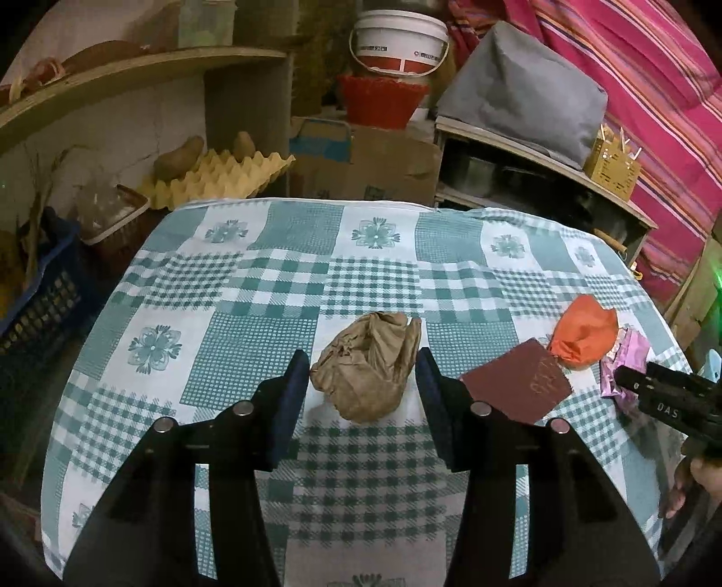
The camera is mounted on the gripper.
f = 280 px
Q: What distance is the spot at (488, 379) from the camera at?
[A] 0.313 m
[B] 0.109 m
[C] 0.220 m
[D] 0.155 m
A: [D] 0.155 m
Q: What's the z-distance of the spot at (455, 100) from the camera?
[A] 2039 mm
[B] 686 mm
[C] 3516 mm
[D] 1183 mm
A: [B] 686 mm
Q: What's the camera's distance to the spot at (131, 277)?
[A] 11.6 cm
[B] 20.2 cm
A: [B] 20.2 cm
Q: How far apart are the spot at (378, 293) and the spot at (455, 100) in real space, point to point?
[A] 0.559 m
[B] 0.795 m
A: [B] 0.795 m
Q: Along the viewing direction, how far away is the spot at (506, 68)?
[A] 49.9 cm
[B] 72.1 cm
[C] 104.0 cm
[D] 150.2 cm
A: [A] 49.9 cm
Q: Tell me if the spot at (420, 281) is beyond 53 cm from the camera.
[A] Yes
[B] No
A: [B] No
